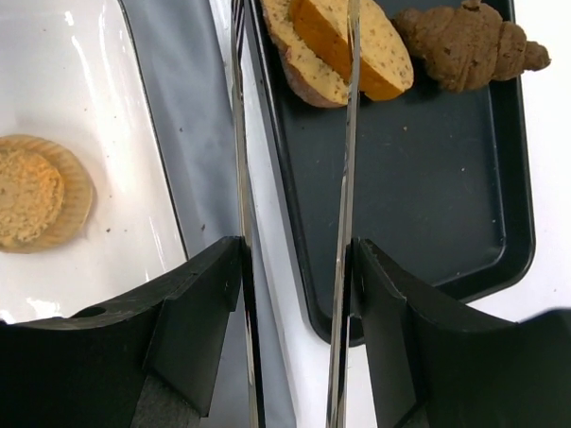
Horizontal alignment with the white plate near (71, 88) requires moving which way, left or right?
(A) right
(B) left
B
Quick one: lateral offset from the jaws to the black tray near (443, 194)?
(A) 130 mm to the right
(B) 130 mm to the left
A
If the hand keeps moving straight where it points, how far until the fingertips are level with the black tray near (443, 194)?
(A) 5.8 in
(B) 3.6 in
A
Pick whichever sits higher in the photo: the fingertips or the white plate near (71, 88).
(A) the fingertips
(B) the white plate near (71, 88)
B
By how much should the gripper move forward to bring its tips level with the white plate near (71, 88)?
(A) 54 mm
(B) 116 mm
B
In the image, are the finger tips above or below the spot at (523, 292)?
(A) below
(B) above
B
